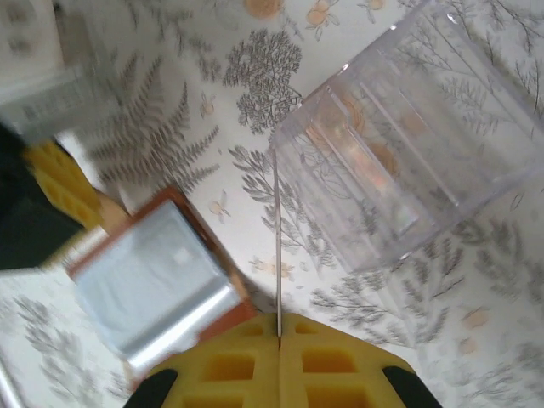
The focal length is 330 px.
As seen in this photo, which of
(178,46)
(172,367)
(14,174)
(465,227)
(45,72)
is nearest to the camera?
(172,367)

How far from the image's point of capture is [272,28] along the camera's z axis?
242 mm

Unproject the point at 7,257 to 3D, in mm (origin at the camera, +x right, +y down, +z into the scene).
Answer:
(-130, 26, 160)

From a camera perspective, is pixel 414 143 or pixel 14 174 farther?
pixel 414 143

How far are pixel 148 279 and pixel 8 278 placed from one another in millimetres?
125

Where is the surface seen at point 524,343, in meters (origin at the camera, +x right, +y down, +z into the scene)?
(0.159, 0.089, 0.209)

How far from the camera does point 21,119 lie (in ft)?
0.403

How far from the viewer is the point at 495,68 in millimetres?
221

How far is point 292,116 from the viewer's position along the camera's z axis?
237 mm

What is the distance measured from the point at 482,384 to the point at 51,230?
26.8 centimetres

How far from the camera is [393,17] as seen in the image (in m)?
0.232

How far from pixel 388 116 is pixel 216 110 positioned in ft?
0.403

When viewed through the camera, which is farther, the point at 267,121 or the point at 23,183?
the point at 267,121

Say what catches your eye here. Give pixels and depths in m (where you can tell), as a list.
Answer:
- holder [149,285]: 0.229 m
- small clear plastic box [408,140]

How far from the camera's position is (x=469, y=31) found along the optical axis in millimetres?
225

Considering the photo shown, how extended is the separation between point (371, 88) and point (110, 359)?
0.892ft

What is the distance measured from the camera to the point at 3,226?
144 millimetres

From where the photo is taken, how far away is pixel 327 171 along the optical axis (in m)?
0.231
